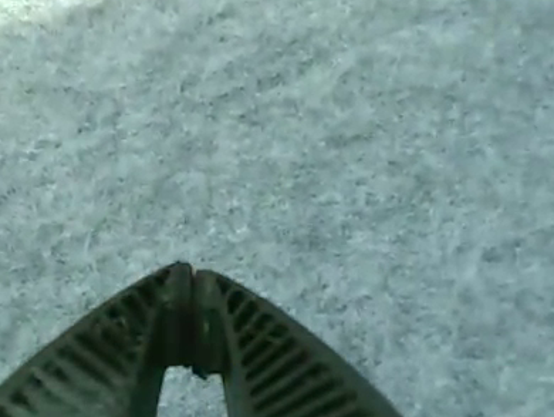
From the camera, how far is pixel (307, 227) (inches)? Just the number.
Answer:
6.4
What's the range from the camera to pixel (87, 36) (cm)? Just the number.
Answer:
17.0
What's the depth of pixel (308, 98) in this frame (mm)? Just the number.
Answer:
164
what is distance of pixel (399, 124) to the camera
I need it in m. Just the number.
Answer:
0.162
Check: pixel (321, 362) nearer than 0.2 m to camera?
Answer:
yes
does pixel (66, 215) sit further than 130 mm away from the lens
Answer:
yes
